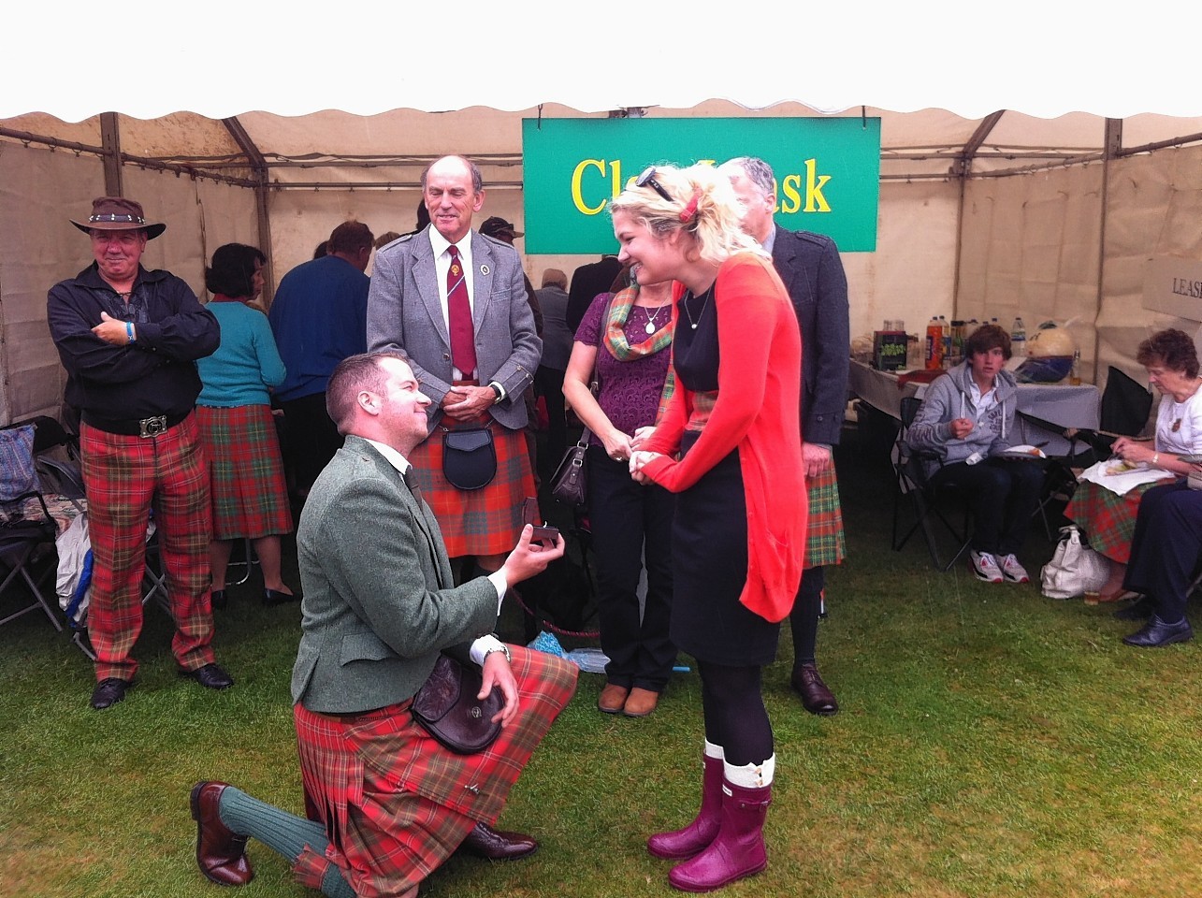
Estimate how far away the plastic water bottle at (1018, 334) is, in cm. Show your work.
Endpoints: (1018, 317), (1018, 357)
Real span ~ 25.1 cm
Span in pixels = 357 - 317 = 40 px
Focal length ~ 1060 px
Distance from the camera = focal length * real span / span in pixels = 1060 * 25.1 / 40 = 665.1 cm
